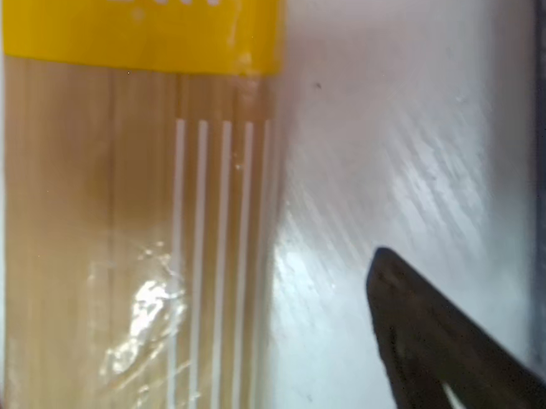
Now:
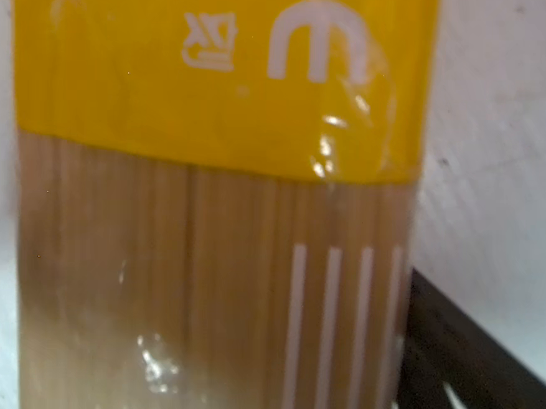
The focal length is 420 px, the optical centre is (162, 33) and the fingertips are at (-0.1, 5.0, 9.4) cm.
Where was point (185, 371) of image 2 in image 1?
[111, 224]
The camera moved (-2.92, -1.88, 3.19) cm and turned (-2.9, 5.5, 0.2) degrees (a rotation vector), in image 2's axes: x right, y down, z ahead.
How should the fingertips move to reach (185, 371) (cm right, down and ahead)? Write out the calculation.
In image 1: (111, 224)
Lens distortion: small
Without the rotation = (111, 224) rotated by (2.9, -5.5, -0.2) degrees = (72, 202)
Disparity in y = 202 − 371 = -169 px
Pixels from centre = 202 − 33 = 169 px
Depth = (focal length × move down − pixels from centre × move ahead) / disparity = (420 × (-1.88) − 169 × 3.19) / (-169) = (-789.6 − 539.11) / (-169) = -1328.71 / (-169) = 7.9 cm
Right of the camera ≈ 0.5 cm
Down from the camera ≈ 6.0 cm
Offset = (right, down, depth) − fingertips = (0.5, 6.0, 7.9) − (-0.1, 5.0, 9.4) = (0.6, 1.0, -1.5) cm
Between the fingers? yes
